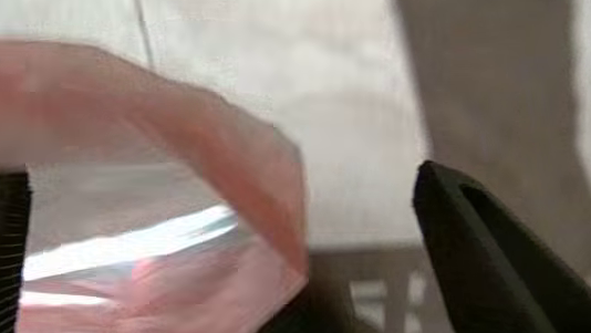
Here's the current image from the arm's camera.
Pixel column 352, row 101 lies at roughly 47.5cm from the camera.
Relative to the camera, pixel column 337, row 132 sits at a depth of 49.3cm.
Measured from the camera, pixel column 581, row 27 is 44.4cm away.
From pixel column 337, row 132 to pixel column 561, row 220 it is 18.9cm.
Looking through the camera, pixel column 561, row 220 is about 56.1cm away.
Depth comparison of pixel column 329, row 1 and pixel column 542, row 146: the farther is pixel column 542, row 146.
